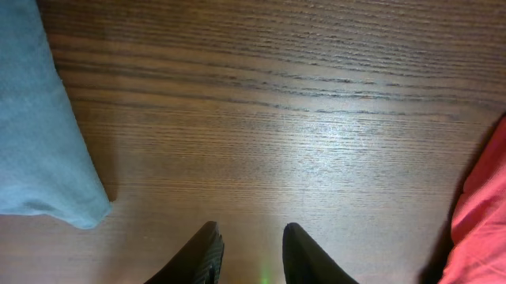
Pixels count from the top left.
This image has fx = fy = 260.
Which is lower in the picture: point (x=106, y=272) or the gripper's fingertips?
point (x=106, y=272)

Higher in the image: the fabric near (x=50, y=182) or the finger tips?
the fabric near (x=50, y=182)

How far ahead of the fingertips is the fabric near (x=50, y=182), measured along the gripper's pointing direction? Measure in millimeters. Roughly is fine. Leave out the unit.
60

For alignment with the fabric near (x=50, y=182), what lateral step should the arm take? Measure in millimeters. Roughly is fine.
left: 125

